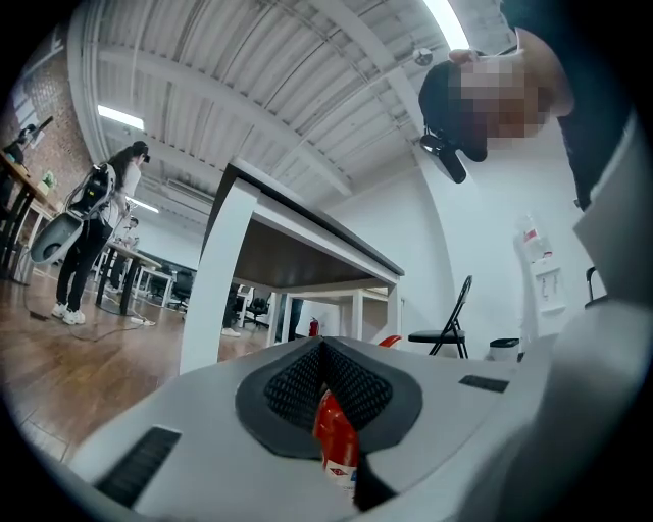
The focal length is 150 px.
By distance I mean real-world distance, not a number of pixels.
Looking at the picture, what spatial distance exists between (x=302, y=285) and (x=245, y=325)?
3.415 m

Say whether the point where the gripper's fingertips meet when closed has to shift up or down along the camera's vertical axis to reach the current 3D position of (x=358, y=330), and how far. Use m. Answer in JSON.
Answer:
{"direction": "down", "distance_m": 0.442}

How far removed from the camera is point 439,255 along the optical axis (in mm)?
1616

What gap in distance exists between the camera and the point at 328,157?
253.3 centimetres

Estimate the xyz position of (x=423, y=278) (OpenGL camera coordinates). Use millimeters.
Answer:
(1196, -240, -1676)

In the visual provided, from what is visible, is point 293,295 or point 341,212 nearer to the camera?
point 293,295

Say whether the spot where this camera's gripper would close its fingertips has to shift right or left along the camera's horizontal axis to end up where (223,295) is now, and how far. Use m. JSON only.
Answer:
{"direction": "left", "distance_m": 0.159}

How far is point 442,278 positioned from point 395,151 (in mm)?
2254

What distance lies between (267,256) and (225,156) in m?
3.220

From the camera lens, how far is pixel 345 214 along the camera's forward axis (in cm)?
295.6

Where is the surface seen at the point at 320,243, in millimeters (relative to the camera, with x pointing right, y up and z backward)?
(-11, 40, -379)

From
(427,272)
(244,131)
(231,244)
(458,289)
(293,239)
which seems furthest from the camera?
(244,131)

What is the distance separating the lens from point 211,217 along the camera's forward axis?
0.357 m

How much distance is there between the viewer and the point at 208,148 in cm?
216.6

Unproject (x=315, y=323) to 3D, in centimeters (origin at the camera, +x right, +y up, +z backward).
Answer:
(-16.4, -110.7, -251.1)

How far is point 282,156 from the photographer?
249.3 centimetres

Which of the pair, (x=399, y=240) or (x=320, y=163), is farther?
(x=320, y=163)

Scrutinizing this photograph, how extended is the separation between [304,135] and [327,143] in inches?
15.99

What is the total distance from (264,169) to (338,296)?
2960mm

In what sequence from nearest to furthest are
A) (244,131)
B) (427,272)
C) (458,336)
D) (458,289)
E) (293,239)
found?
(293,239) < (458,336) < (458,289) < (427,272) < (244,131)

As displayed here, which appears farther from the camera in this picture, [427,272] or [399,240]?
[399,240]

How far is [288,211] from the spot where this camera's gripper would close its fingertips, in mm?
278

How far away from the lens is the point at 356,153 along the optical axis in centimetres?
240.9

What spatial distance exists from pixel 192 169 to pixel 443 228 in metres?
4.430

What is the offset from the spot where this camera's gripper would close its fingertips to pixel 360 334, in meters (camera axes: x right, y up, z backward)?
(0.238, -0.476, -0.885)

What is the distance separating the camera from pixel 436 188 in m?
1.642

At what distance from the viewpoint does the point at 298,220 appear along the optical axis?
1.106ft
